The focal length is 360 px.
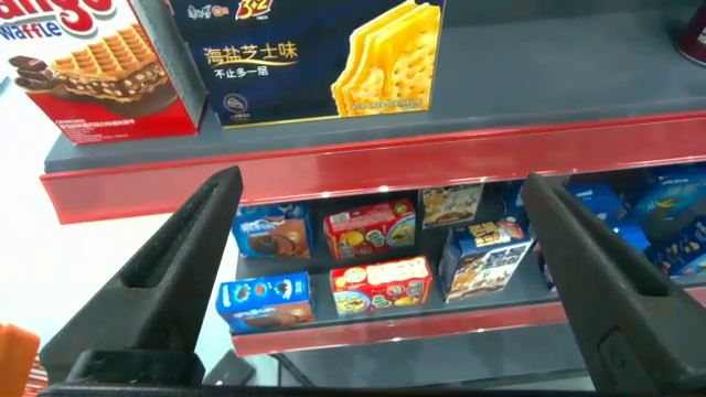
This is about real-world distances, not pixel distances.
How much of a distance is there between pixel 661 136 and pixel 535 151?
100 millimetres

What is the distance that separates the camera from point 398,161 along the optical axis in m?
0.268

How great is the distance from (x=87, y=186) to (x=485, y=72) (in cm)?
32.3

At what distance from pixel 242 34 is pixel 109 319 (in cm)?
19.2

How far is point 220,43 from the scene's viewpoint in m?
0.220

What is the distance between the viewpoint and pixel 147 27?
210 millimetres

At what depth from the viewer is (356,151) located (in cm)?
26.1

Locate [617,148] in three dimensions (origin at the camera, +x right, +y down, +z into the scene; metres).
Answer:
(0.201, -0.042, 0.278)

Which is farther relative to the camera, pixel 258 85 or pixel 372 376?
pixel 372 376

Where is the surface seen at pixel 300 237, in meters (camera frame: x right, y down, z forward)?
(-0.088, 0.056, 0.595)

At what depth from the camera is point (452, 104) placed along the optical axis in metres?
0.275

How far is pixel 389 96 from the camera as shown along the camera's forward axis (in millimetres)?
259

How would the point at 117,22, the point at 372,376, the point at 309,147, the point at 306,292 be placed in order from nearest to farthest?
the point at 117,22 < the point at 309,147 < the point at 306,292 < the point at 372,376

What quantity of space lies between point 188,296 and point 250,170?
0.606 feet

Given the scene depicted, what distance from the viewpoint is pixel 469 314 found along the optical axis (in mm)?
578

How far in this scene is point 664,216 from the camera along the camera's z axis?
58.4cm

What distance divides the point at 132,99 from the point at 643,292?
0.286 meters

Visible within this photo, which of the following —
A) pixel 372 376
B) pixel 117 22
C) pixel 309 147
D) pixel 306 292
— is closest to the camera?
pixel 117 22

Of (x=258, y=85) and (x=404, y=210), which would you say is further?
(x=404, y=210)

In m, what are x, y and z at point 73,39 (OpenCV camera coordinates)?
(-0.164, -0.096, 0.209)

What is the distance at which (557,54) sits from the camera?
0.317 metres

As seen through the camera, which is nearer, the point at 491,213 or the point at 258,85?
the point at 258,85

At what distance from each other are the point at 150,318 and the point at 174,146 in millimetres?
222
